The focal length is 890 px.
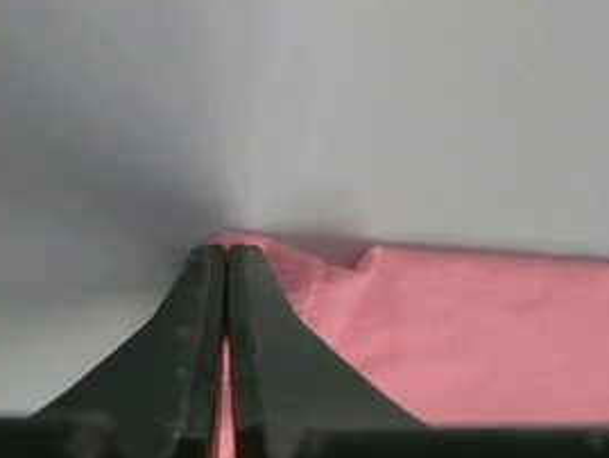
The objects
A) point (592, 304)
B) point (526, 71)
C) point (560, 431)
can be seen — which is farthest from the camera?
point (592, 304)

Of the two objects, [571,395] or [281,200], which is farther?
[571,395]

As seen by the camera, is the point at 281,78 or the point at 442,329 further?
the point at 442,329

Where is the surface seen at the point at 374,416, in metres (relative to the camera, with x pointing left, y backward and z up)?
(-0.006, -0.083, -0.017)

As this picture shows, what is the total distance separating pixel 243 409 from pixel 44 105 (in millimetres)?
64

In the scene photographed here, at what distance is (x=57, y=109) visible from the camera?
12.8cm

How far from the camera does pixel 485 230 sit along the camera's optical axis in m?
0.174

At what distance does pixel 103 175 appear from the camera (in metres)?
0.136

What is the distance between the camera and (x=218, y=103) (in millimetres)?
139

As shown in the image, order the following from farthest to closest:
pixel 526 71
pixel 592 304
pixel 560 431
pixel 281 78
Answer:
pixel 592 304
pixel 526 71
pixel 281 78
pixel 560 431

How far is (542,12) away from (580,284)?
0.061 m

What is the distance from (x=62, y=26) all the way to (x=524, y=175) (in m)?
0.093

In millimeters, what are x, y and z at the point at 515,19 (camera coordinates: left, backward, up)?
(-37, -156, 37)

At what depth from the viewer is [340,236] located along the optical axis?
0.525 ft

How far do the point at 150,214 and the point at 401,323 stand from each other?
5.8 cm

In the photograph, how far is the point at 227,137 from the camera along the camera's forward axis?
14.2 cm

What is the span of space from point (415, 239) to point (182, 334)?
0.074 m

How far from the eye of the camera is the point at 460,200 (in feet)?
0.552

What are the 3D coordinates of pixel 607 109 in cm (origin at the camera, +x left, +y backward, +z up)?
(-5.9, -17.5, 2.3)

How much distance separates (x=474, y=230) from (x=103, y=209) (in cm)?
7.3

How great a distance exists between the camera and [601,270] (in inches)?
7.55

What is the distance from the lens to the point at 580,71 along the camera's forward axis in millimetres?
168
